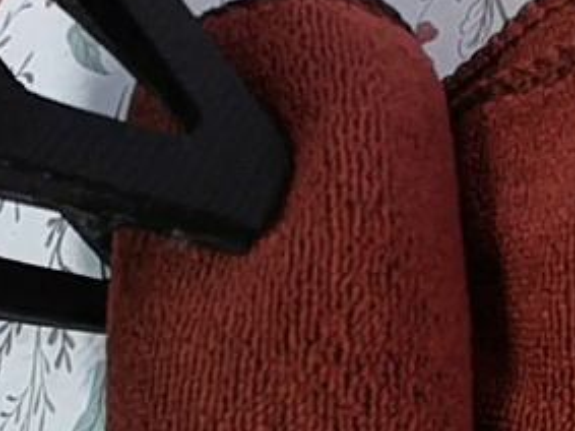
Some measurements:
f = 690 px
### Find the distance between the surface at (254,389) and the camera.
The camera is 81 mm from the surface at (254,389).

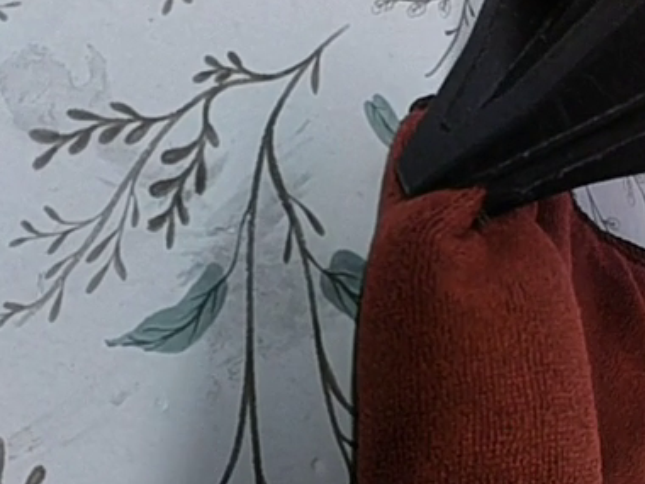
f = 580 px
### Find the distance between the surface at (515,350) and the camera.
The camera is 98 mm from the surface at (515,350).

